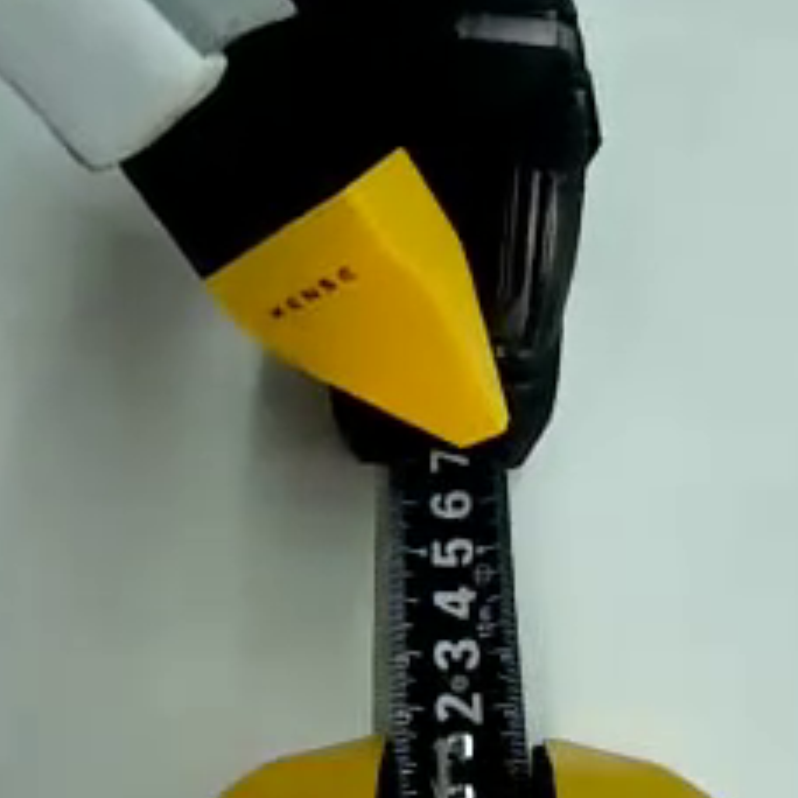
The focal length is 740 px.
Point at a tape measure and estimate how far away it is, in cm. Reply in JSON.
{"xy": [453, 729], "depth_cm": 11.4}
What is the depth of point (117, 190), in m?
0.199
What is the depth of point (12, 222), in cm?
19.2
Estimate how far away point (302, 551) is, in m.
0.146
